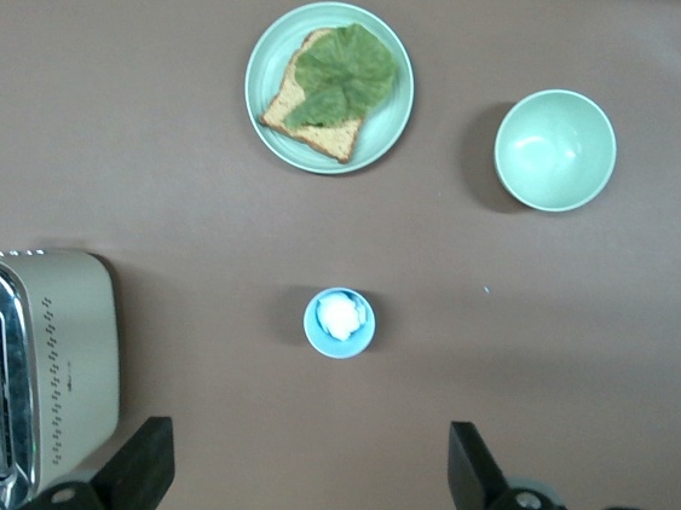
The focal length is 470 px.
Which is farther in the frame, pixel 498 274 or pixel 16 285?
pixel 498 274

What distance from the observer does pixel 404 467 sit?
595 mm

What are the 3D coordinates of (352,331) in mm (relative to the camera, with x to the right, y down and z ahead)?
(15, 94, 570)

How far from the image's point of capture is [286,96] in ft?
1.82

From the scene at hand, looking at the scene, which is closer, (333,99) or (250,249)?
(333,99)

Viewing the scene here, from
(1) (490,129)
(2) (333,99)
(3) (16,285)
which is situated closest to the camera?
(3) (16,285)

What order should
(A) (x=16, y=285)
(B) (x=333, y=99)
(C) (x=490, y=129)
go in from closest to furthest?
(A) (x=16, y=285)
(B) (x=333, y=99)
(C) (x=490, y=129)

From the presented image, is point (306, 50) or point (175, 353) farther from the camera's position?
point (175, 353)

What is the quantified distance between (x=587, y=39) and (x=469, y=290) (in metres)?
0.34

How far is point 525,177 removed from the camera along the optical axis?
567 millimetres

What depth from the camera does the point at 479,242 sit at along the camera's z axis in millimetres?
583

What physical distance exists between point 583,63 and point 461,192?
21.4cm

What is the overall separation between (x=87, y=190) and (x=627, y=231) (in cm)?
67.6

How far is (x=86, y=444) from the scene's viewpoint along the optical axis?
1.699 feet

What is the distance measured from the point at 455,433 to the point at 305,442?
1.636ft

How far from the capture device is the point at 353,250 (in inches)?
23.14

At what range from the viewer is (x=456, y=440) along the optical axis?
0.453 feet

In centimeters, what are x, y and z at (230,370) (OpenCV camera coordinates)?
(-14.1, 14.8, 59.6)

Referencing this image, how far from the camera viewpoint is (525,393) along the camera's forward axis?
0.59m

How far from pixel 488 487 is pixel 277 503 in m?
0.57

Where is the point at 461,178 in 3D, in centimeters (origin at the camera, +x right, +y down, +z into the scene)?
(14.9, -9.4, 58.0)

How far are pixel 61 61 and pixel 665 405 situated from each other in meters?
0.88

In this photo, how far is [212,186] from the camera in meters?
0.59
